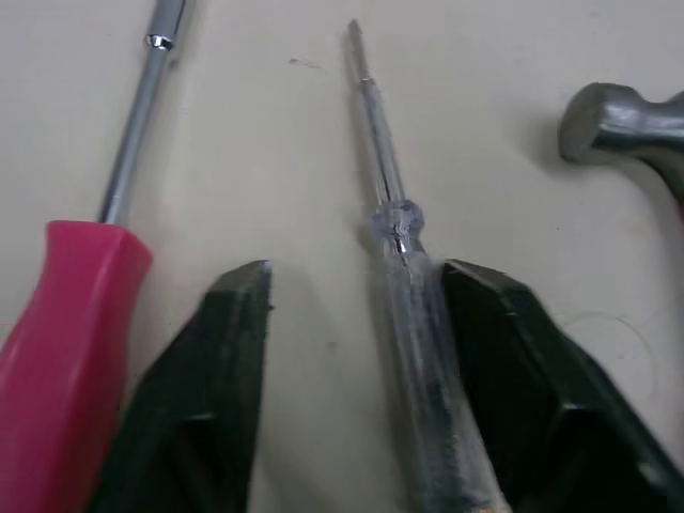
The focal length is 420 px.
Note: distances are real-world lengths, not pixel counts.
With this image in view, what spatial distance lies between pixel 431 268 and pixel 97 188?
0.083 metres

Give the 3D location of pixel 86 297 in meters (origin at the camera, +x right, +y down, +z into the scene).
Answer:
(-0.049, 0.008, 0.079)

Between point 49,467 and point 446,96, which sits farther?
point 446,96

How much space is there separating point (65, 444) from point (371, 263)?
6.9 cm

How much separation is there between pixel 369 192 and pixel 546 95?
57 millimetres

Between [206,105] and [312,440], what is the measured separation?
88 mm

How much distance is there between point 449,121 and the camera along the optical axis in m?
0.108

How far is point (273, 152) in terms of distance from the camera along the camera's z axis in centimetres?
10.8

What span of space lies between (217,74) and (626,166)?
11.2 cm

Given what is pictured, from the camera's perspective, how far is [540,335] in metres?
0.067

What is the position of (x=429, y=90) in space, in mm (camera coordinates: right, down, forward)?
(24, -45, 111)

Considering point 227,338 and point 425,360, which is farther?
point 425,360

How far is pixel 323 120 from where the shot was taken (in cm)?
11.0

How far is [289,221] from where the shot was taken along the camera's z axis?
10.1 centimetres

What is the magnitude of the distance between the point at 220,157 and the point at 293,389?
6.1 cm

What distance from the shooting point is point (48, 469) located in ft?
0.227

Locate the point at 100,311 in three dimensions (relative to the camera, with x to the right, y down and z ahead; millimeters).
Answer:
(-47, 11, 80)

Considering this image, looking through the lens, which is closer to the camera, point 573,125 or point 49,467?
point 49,467

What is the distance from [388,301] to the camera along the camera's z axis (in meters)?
0.095

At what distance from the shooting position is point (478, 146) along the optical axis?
106 mm

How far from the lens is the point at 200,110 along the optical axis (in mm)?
110
